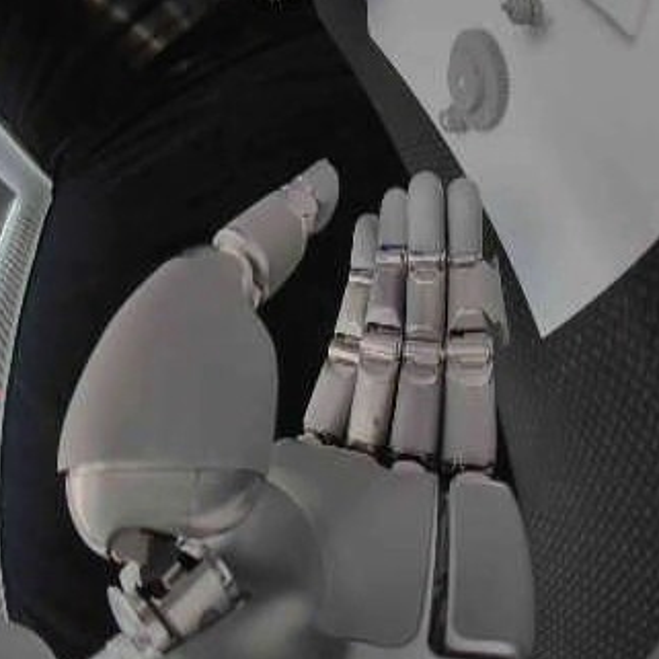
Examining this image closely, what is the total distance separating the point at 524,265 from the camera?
0.19 metres

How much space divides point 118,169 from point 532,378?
191.0 centimetres

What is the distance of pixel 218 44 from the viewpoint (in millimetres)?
1136

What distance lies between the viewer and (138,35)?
0.85m

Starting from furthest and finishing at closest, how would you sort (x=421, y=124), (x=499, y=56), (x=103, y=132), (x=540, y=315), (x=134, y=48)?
(x=103, y=132) → (x=134, y=48) → (x=421, y=124) → (x=540, y=315) → (x=499, y=56)

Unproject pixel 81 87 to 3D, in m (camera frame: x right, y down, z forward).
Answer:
(-1.339, -1.029, 0.867)

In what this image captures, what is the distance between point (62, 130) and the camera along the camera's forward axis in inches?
38.33

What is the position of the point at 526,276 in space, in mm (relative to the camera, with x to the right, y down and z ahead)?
(156, -28, 189)

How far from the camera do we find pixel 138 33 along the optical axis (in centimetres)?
84.1

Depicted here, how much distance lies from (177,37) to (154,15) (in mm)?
181

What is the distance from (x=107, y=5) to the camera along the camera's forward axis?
2.065ft

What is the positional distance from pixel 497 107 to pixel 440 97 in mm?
96

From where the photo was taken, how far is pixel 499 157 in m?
0.18

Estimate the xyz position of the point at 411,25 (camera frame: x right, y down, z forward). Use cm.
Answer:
(9.4, -24.1, 20.9)

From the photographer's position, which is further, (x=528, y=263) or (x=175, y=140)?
(x=175, y=140)

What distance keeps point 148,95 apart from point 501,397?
1950mm

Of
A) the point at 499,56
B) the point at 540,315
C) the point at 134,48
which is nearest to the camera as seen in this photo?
the point at 499,56

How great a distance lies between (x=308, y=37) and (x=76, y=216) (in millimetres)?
1705

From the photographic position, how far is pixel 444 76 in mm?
201

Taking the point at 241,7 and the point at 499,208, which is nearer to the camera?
the point at 499,208

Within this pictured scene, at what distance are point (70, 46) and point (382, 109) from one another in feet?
5.20

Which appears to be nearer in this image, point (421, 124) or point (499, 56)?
point (499, 56)

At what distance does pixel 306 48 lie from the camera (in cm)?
131.2
